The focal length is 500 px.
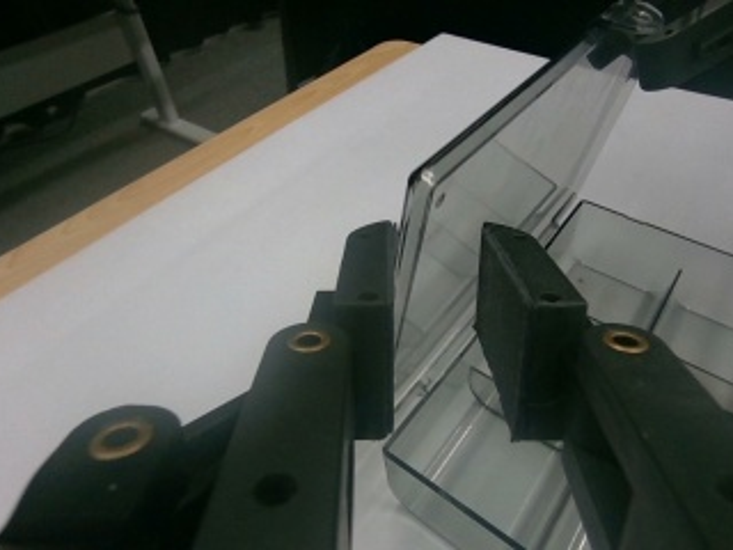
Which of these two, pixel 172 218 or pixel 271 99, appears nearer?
pixel 172 218

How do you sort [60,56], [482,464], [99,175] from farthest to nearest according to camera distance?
[99,175], [60,56], [482,464]

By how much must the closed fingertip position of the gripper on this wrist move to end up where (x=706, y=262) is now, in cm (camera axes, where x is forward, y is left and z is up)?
(12.9, -15.5, 0.8)

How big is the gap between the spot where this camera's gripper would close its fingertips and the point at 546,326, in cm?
3.6

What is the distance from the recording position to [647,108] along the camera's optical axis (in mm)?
424

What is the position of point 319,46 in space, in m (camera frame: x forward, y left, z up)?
(1.423, 0.131, 0.649)

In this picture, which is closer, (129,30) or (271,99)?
(129,30)

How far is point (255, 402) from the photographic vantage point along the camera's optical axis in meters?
0.064

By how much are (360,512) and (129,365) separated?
5.82 inches

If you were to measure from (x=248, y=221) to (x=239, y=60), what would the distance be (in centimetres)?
216.9

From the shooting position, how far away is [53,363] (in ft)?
0.912

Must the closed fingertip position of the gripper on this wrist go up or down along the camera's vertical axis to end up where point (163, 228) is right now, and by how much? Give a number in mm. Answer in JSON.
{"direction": "up", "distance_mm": 34}

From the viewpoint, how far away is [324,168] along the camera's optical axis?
390 mm

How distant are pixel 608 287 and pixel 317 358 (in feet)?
0.839

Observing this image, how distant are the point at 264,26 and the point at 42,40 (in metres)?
1.277

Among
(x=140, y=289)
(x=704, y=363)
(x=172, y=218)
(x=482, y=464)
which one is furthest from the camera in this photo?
(x=172, y=218)

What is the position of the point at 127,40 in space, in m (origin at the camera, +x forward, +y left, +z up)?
(1.613, 0.749, 0.739)

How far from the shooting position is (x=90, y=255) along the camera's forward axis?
33.7 cm

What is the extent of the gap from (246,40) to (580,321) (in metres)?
2.658

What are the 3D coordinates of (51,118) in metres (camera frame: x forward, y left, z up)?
(1.924, 1.163, 0.583)

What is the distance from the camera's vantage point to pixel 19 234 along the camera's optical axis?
4.869ft

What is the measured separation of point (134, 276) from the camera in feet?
1.052

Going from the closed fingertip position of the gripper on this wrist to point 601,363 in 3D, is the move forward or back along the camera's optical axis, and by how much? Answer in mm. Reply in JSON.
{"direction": "back", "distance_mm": 43}

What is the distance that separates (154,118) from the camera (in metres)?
1.840

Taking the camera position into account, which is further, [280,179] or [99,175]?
[99,175]

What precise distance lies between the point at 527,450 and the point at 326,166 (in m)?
0.260

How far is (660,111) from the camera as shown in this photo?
1.373ft
